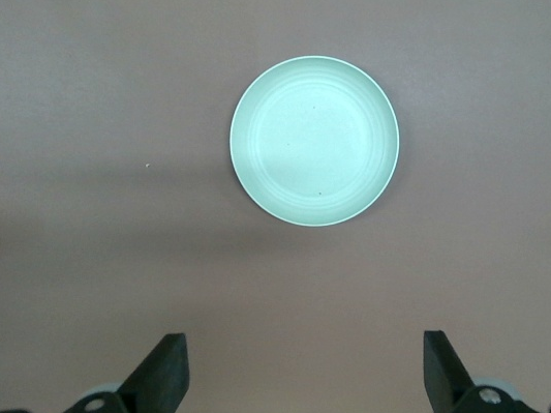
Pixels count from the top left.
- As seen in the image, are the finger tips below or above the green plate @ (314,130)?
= below
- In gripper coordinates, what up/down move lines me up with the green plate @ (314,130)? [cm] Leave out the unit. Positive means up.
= 10.1
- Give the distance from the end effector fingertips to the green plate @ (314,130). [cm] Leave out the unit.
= 40.8
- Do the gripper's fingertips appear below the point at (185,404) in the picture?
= no
